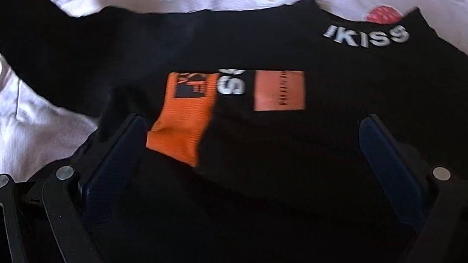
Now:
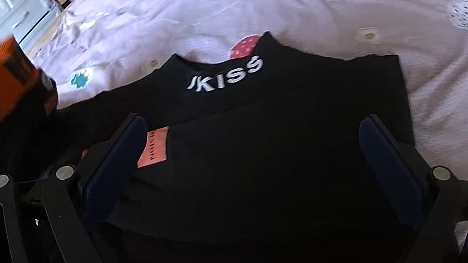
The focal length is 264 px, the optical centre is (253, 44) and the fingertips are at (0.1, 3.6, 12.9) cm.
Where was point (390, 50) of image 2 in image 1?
out of view
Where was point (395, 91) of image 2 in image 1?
out of view
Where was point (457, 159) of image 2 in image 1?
out of view
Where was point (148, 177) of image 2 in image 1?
[262, 124]
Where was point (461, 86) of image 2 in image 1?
out of view
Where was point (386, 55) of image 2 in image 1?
out of view
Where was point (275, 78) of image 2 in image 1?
[415, 54]
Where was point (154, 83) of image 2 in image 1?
[281, 19]
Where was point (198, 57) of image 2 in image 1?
[329, 8]
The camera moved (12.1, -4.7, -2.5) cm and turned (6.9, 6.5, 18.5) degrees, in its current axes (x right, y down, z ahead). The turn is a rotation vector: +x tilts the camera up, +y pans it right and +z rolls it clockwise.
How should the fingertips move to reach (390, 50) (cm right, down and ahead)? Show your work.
Same point in image 1: out of view, so can't triangulate
Estimated depth ≈ 26.8 cm
Right of the camera ≈ 15.4 cm
Down from the camera ≈ 0.7 cm
From the fingertips = (right, down, depth) - fingertips = (15.4, 0.7, 26.8) - (0.1, 3.6, 12.9) = (15.3, -2.9, 13.9) cm
Would the fingertips close on that exact spot? no
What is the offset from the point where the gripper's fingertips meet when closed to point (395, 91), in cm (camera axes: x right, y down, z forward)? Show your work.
Same point in image 1: out of view, so can't triangulate
Estimated depth ≈ 21.2 cm
Right of the camera ≈ 13.0 cm
Down from the camera ≈ 4.3 cm
From the fingertips = (right, down, depth) - fingertips = (13.0, 4.3, 21.2) - (0.1, 3.6, 12.9) = (12.9, 0.7, 8.3) cm
Would the fingertips close on that exact spot? no
